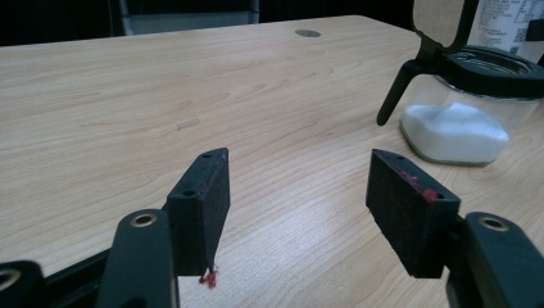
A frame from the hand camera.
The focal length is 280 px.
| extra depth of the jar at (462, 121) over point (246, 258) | 2.5 in |
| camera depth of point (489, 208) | 8.0 in |
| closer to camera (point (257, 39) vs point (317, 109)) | Point (317, 109) |
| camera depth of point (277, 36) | 19.3 in |
